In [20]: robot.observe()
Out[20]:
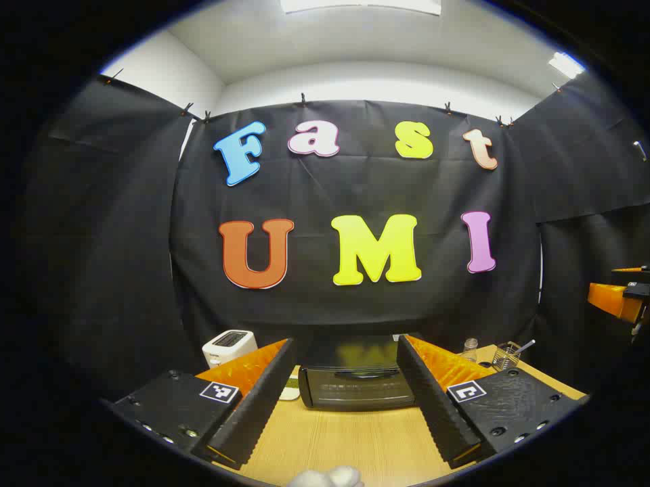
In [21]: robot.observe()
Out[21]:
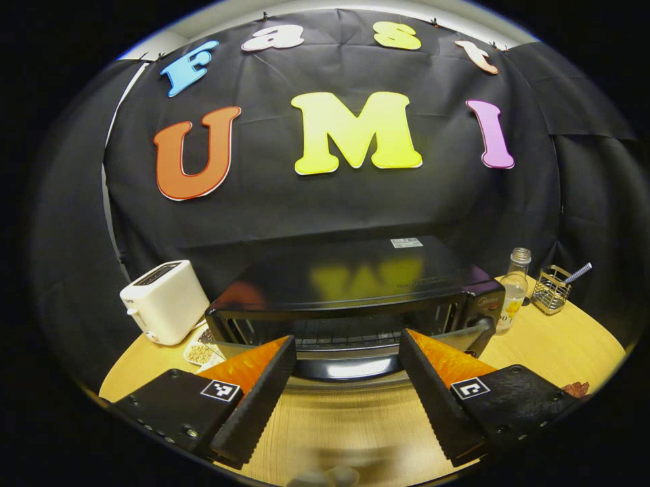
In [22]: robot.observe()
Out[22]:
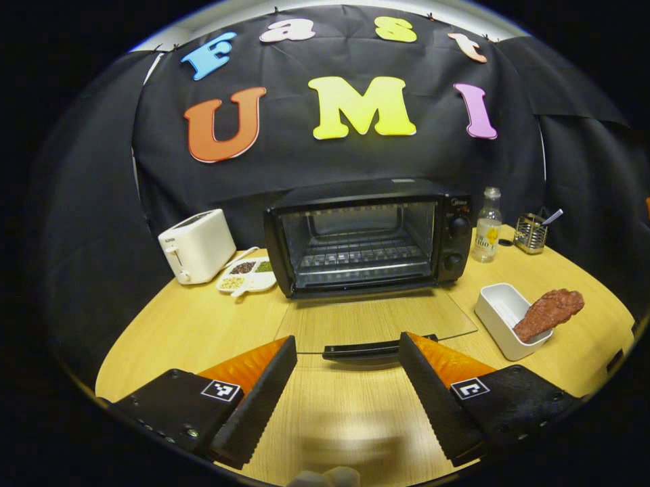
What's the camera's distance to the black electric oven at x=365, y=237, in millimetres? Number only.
498
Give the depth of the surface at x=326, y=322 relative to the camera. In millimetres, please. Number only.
316
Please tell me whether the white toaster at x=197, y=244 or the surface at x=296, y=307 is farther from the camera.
white toaster at x=197, y=244
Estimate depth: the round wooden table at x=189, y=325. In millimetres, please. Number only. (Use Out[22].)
322
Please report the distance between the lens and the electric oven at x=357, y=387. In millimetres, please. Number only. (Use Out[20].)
358
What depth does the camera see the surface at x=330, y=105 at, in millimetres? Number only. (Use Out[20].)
834
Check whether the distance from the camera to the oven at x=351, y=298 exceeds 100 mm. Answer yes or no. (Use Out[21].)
yes
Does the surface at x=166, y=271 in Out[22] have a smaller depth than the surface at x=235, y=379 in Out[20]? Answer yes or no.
no
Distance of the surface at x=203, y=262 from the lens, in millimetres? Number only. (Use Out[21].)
532
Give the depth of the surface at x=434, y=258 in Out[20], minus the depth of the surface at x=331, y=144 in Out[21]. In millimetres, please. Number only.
246
